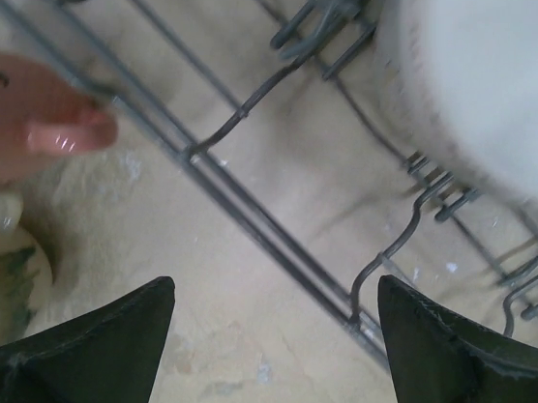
Reading the image from its top edge downward, does the tan mug near column 38, row 121 come after the cream mug near column 16, row 275? -> no
If the gripper visits the tan mug near column 38, row 121 and then comes home, is the outward part of the trip rightward as seen from the wrist camera? -> no
Cropping in from just one edge, from which edge, top or bottom, would the cream mug near column 16, row 275 survive longer than the tan mug near column 38, row 121? -> top
